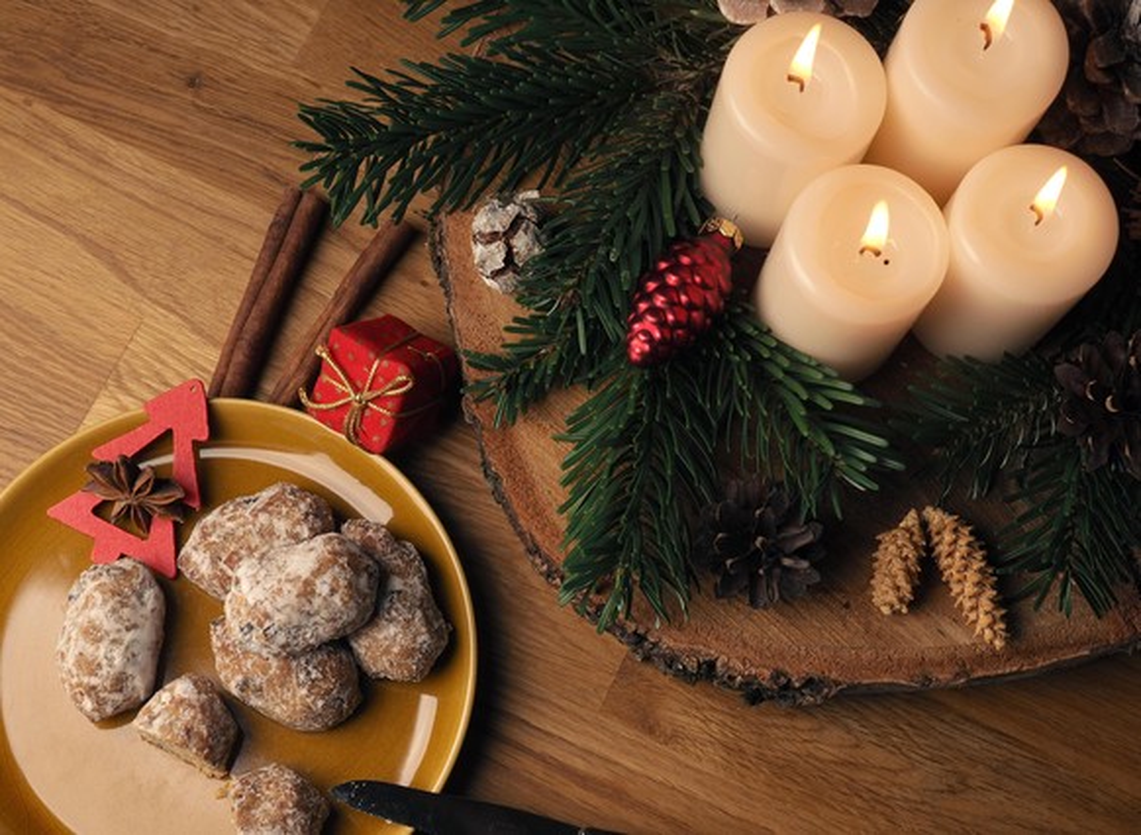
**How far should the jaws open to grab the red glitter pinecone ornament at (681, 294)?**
26 mm wide.

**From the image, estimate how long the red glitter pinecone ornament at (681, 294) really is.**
It's 55 mm long.

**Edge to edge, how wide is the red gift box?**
My estimate is 47 mm.

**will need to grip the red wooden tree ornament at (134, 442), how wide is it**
45 mm

